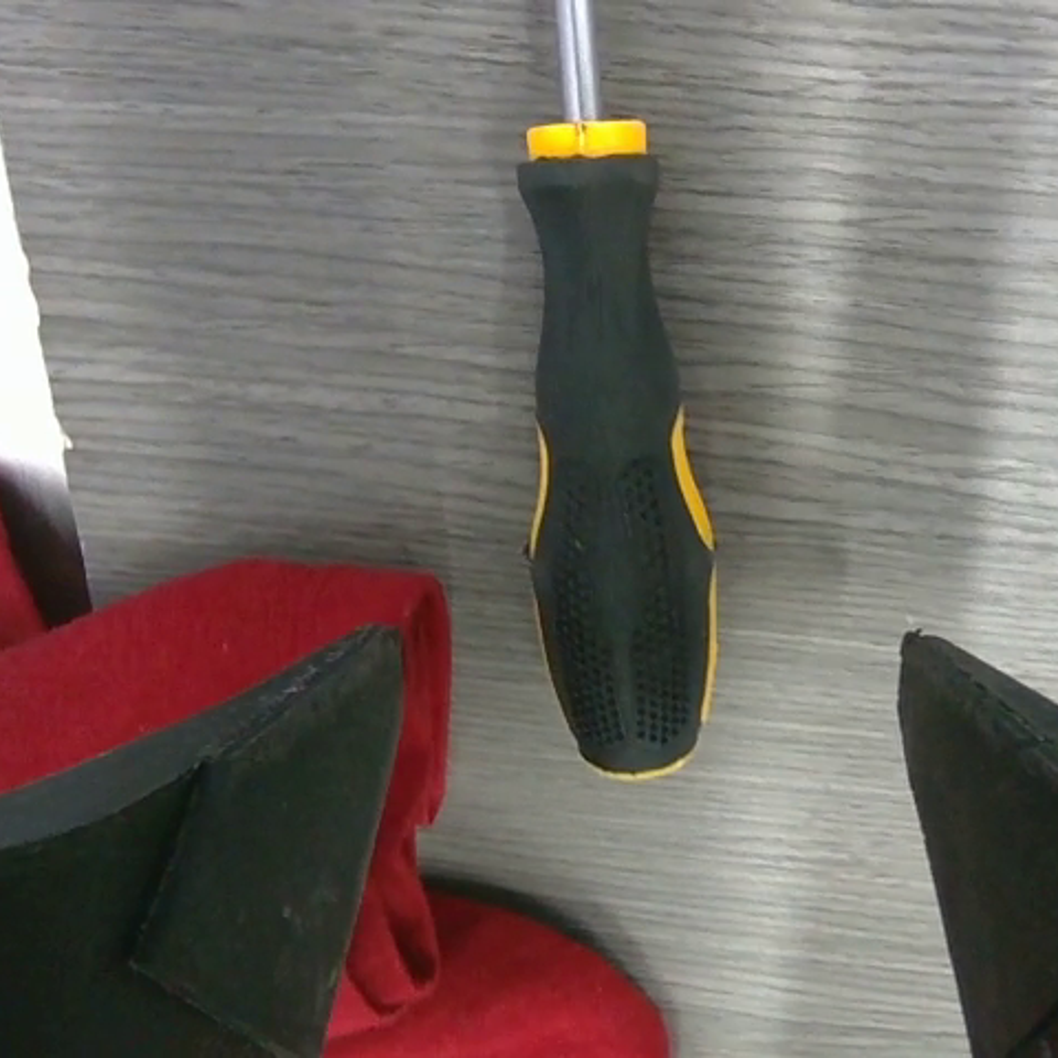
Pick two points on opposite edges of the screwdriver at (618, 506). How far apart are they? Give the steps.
True size ≈ 10.9 cm
Edges: (596, 56), (632, 776)
Apparent size = sqrt((632 - 596)^2 + (776 - 56)^2) = 721 px
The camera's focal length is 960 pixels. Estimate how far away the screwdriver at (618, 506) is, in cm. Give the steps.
Distance = focal length * true size / apparent size = 960 * 10.9 / 721 = 14.5 cm
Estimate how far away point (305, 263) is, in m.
0.155
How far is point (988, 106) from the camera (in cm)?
13.8
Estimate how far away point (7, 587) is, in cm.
18.3
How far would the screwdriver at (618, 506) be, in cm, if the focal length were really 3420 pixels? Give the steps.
Distance = focal length * true size / apparent size = 3420 * 10.9 / 721 = 51.7 cm
